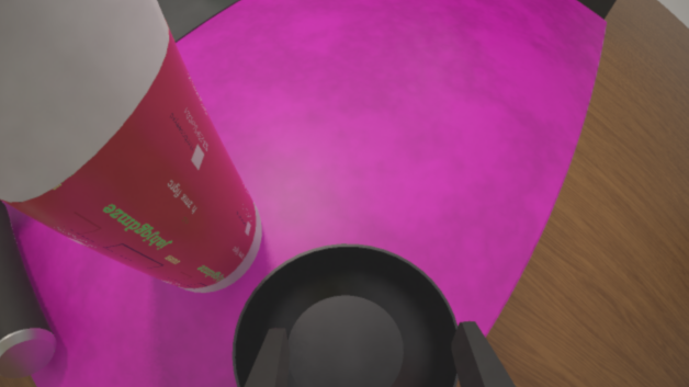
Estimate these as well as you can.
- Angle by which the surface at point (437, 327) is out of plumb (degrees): 23
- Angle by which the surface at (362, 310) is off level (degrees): 0
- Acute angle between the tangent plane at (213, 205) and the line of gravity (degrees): 0
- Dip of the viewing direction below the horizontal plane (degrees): 65
